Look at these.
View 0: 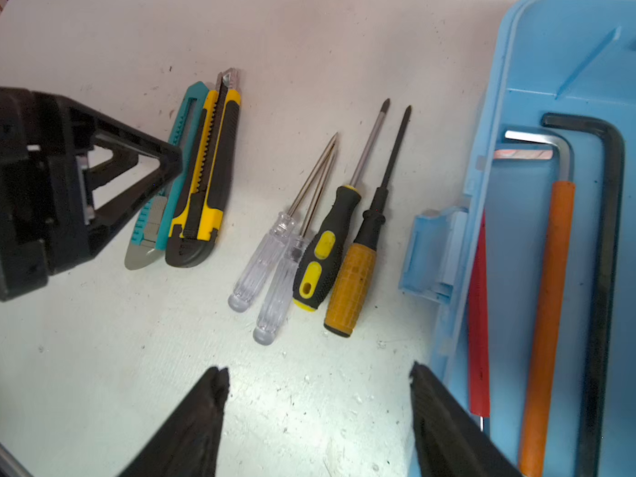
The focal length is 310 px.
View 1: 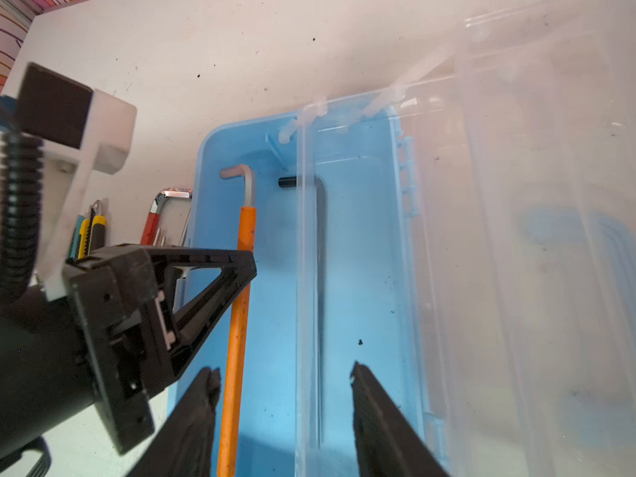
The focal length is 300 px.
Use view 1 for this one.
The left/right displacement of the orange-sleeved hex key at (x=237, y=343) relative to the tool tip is 24mm left.
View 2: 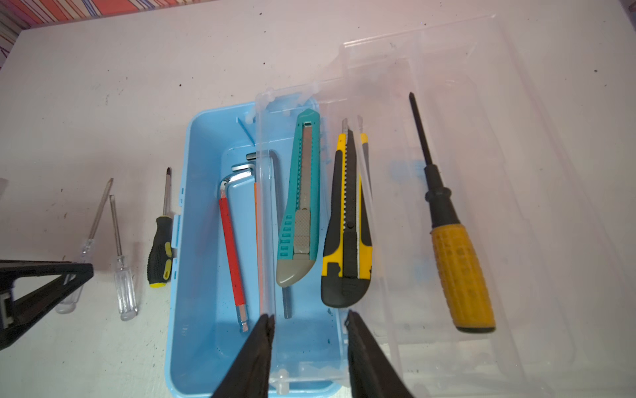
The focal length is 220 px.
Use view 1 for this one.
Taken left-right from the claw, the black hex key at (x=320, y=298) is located 38mm right.
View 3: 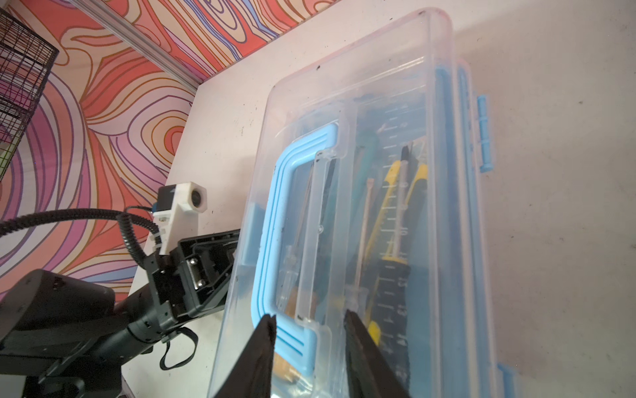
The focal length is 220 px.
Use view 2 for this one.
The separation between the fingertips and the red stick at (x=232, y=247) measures 203mm.
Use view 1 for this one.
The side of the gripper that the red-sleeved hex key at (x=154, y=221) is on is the left.
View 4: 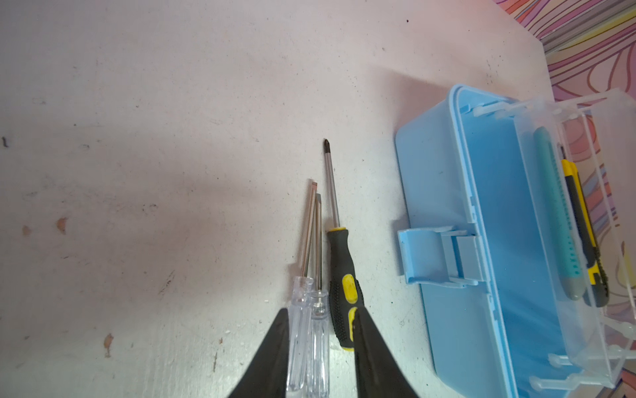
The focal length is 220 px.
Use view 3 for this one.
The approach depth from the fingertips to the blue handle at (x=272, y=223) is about 67mm.
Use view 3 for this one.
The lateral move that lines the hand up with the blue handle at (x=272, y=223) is 21mm left.
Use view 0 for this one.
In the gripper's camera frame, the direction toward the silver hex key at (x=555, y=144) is up.
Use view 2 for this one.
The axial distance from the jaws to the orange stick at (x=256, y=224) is 171mm.
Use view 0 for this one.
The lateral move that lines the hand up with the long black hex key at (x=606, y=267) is 176mm right.
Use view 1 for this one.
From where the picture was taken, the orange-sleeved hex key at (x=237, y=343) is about 194mm away.
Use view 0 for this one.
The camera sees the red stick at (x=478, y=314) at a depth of 186mm.
